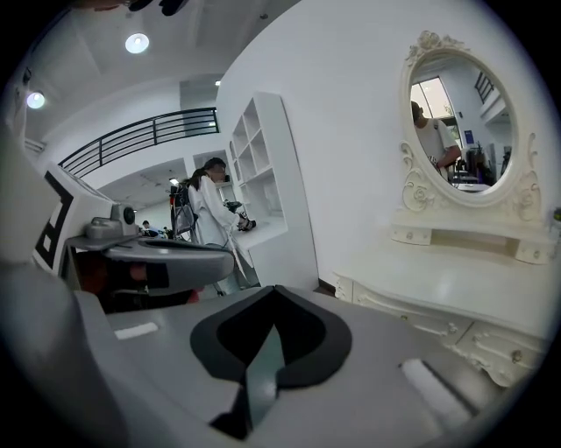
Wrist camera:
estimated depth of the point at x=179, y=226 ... 37in
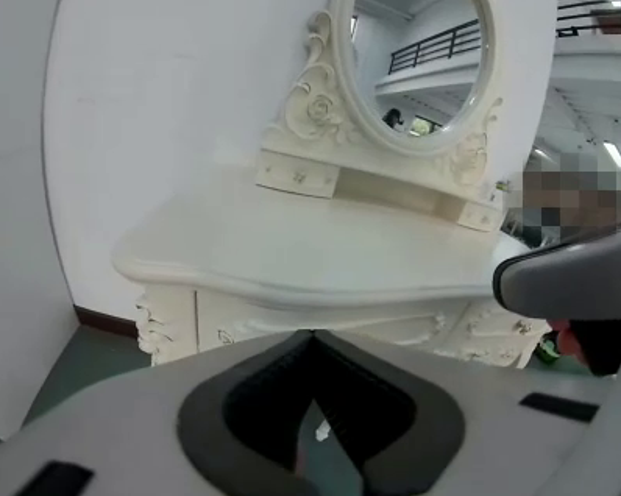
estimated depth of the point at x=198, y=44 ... 16in
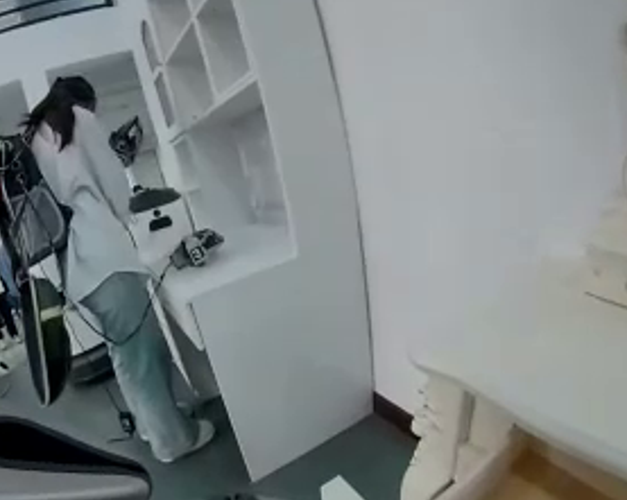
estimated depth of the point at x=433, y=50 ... 29in
